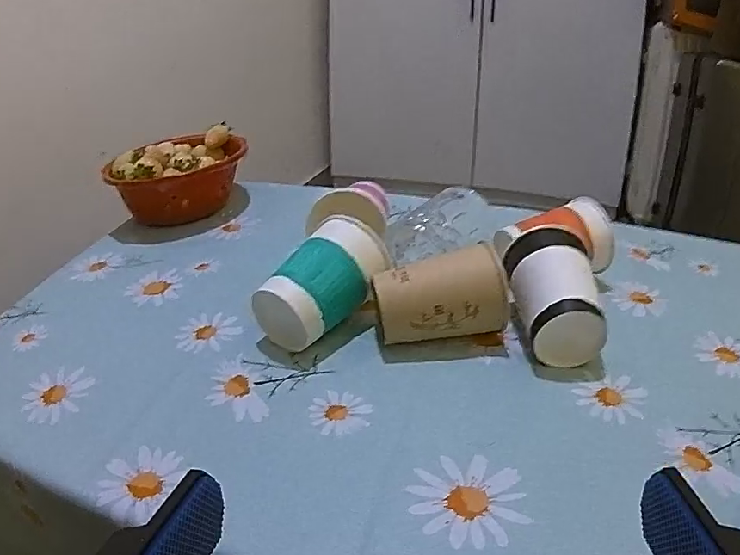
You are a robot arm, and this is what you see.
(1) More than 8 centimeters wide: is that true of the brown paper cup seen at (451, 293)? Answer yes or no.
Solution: no
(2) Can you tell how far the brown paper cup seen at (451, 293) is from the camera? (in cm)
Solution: 36.1 centimeters
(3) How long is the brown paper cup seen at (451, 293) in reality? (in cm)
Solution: 8.9 centimeters
